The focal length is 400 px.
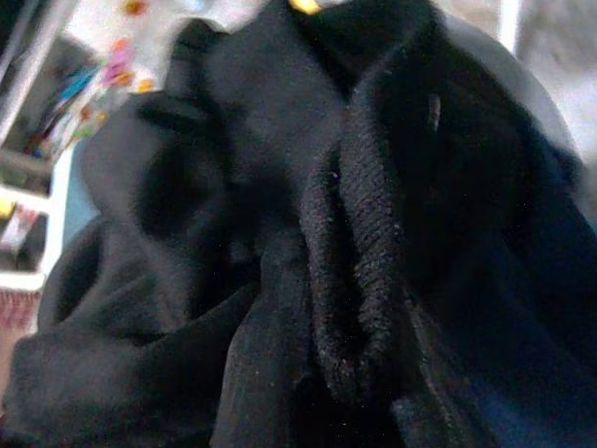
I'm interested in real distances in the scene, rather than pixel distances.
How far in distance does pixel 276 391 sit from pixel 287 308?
0.046 feet

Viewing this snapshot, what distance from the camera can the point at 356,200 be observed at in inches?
2.62

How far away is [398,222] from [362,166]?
0.038 feet

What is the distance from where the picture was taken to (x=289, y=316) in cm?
6.5

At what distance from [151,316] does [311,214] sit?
2.41 inches

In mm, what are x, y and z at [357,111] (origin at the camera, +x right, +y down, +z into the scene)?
(11, -22, 75)

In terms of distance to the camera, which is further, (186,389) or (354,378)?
(186,389)

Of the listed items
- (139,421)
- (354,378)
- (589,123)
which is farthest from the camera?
(589,123)

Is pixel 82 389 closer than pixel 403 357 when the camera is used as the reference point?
No

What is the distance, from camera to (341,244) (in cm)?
6.6

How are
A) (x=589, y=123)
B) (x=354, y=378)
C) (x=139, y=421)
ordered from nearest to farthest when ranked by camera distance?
(x=354, y=378) → (x=139, y=421) → (x=589, y=123)

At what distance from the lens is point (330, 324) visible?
6.1 centimetres

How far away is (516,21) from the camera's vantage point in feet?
2.54

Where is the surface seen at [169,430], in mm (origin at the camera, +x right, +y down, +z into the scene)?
(-27, 44, 83)

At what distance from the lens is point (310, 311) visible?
64 mm

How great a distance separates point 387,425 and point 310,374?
13 millimetres

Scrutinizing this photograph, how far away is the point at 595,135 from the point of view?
665 mm

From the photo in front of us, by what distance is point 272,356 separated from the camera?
61mm

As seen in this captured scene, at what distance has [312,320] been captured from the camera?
6.2 cm

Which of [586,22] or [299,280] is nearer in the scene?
[299,280]

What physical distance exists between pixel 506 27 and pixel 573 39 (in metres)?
0.12

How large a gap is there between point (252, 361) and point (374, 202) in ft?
0.11

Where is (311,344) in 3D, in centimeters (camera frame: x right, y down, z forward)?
(0.2, 1.9, 6.2)
